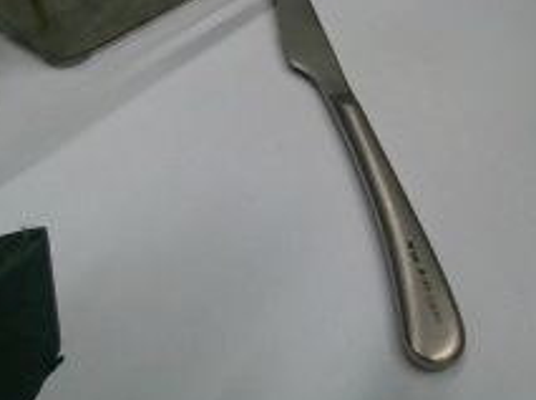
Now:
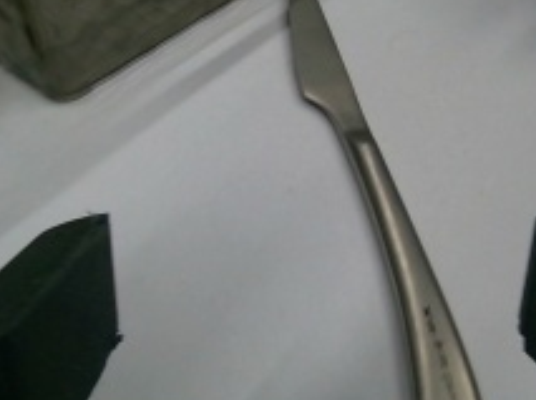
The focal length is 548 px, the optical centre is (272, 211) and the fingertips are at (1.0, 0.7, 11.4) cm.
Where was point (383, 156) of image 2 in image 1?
[367, 117]
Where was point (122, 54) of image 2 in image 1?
[117, 25]
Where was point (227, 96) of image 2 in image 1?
[219, 65]
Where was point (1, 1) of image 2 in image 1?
out of view
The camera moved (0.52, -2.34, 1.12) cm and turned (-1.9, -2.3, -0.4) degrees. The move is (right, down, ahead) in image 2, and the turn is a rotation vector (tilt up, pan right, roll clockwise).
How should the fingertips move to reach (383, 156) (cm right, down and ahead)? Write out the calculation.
Same point in image 1: (367, 117)
Lens distortion: small
Without the rotation = (367, 117) rotated by (1.9, 2.3, 0.4) degrees = (391, 98)
Shift in y = 98 − 156 = -58 px
Pixels from centre = 98 − 211 = -113 px
Depth = (focal length × move down − pixels from centre × move ahead) / shift = (548 × (-2.34) − (-113) × 1.12) / (-58) = (-1282.32 − (-126.56)) / (-58) = -1155.76 / (-58) = 19.9 cm
Right of the camera = (x − centre x) × depth / focal length = (383 − 272) × 19.9 / 548 = 4.0 cm
Down from the camera = (y − centre y) × depth / focal length = (156 − 211) × 19.9 / 548 = -2.0 cm
Offset = (right, down, depth) − fingertips = (4.0, -2.0, 19.9) − (1.0, 0.7, 11.4) = (3.0, -2.7, 8.5) cm
Between the fingers? no
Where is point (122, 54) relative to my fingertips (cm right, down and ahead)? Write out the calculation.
Same point in image 1: (117, 25)
Lens distortion: small
Without the rotation = (117, 25) rotated by (1.9, 2.3, 0.4) degrees = (140, 6)
Shift in y = 6 − 54 = -48 px
Pixels from centre = 6 − 211 = -205 px
Depth = (focal length × move down − pixels from centre × move ahead) / shift = (548 × (-2.34) − (-205) × 1.12) / (-48) = (-1282.32 − (-229.6)) / (-48) = -1052.72 / (-48) = 21.9 cm
Right of the camera = (x − centre x) × depth / focal length = (122 − 272) × 21.9 / 548 = -6.0 cm
Down from the camera = (y − centre y) × depth / focal length = (54 − 211) × 21.9 / 548 = -6.3 cm
Offset = (right, down, depth) − fingertips = (-6.0, -6.3, 21.9) − (1.0, 0.7, 11.4) = (-7.0, -7.0, 10.5) cm
Between the fingers? no
